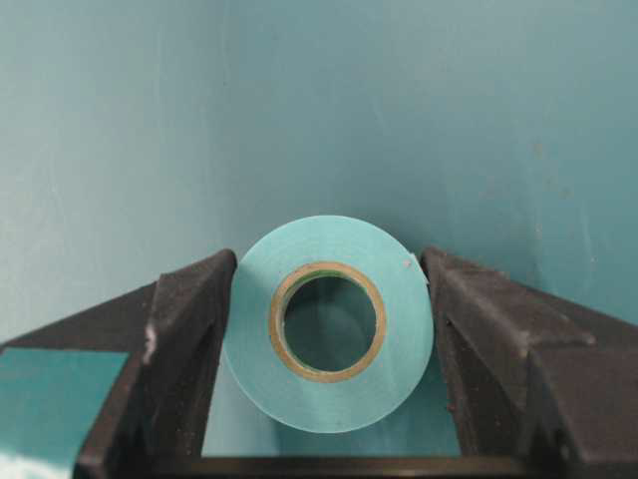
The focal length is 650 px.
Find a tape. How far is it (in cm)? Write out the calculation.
Pixel: (306, 398)
Endpoints: (315, 431), (346, 217)
Size in the image = √((346 - 315)² + (431 - 217)²) = 216 px
Real size ≈ 5.2 cm
Distance from the camera = focal length × real size / size in the image = 650 × 5.2 / 216 = 15.6 cm
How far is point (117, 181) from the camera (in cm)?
18.5
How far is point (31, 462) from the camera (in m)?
0.079
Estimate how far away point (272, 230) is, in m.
0.177
